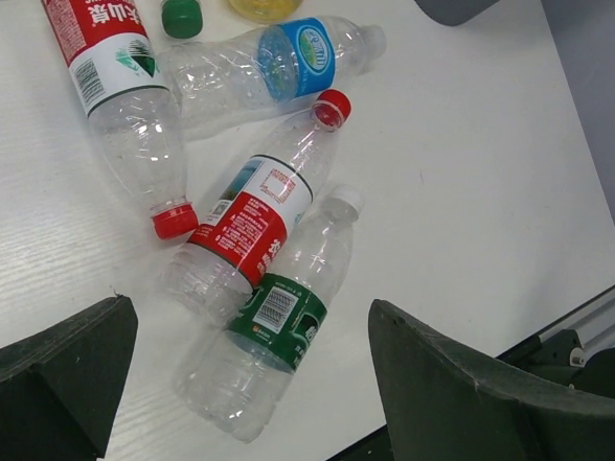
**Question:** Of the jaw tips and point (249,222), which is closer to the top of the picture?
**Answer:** Point (249,222) is nearer the top of the picture than the jaw tips.

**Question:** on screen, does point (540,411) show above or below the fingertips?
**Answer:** Point (540,411) appears below the fingertips in the image.

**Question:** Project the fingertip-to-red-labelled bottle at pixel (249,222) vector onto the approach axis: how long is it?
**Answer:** 14.6 centimeters or so.

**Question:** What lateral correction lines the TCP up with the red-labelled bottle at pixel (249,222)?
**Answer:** 0.8 centimeters to the left.

